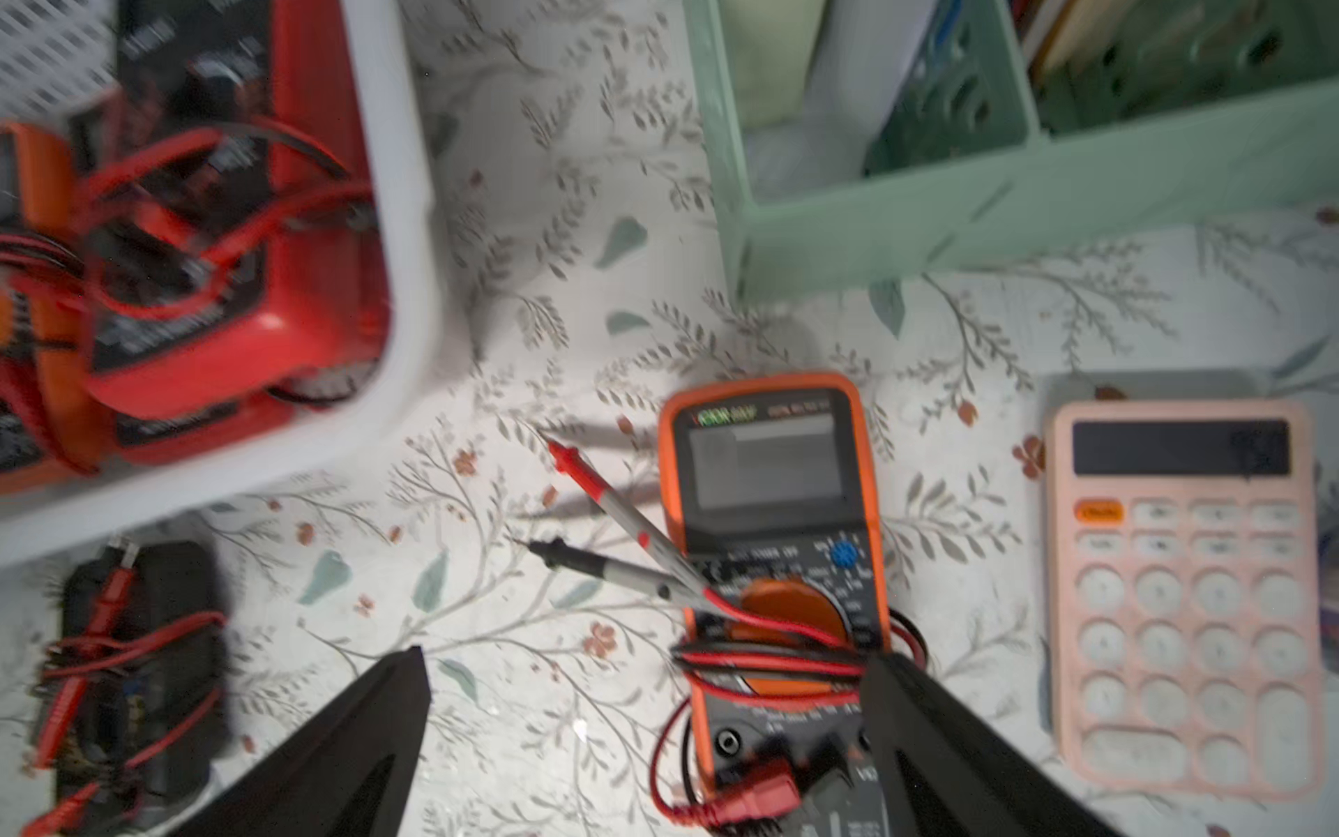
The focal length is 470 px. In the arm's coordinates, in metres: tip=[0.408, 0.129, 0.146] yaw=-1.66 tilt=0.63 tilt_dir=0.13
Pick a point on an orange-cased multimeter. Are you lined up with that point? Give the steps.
Orange-cased multimeter: pixel (769, 495)
Where the gripper would land, going straight down: (688, 588)
Error right in the image ≈ 0.032 m
Error up in the image ≈ 0.034 m
Image right, in the arm's axes = (cos(yaw), sin(yaw)) = (cos(-1.66), sin(-1.66)) = (-0.089, -0.996)
Image up, in the arm's axes = (-sin(yaw), cos(yaw)) = (0.996, -0.089)
Move = error right · image right + error up · image up = 0.032 · (-0.089, -0.996) + 0.034 · (0.996, -0.089) = (0.031, -0.035) m
New position = tip + move = (0.408, 0.129) + (0.031, -0.035) = (0.439, 0.094) m
Distance to move = √(0.031² + (-0.035)²) = 0.047 m
Lined up (within 0.02 m)? 0.047 ≥ 0.02, so no
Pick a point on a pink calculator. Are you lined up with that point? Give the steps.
Pink calculator: pixel (1188, 681)
Where the gripper would land, going straight down: (688, 588)
Error right in the image ≈ 0.198 m
Error up in the image ≈ -0.034 m
Image right, in the arm's axes = (cos(yaw), sin(yaw)) = (cos(-1.66), sin(-1.66)) = (-0.089, -0.996)
Image up, in the arm's axes = (-sin(yaw), cos(yaw)) = (0.996, -0.089)
Move = error right · image right + error up · image up = 0.198 · (-0.089, -0.996) + (-0.034) · (0.996, -0.089) = (-0.051, -0.194) m
New position = tip + move = (0.408, 0.129) + (-0.051, -0.194) = (0.357, -0.065) m
Distance to move = √((-0.051)² + (-0.194)²) = 0.201 m
Lined up (within 0.02 m)? 0.201 ≥ 0.02, so no
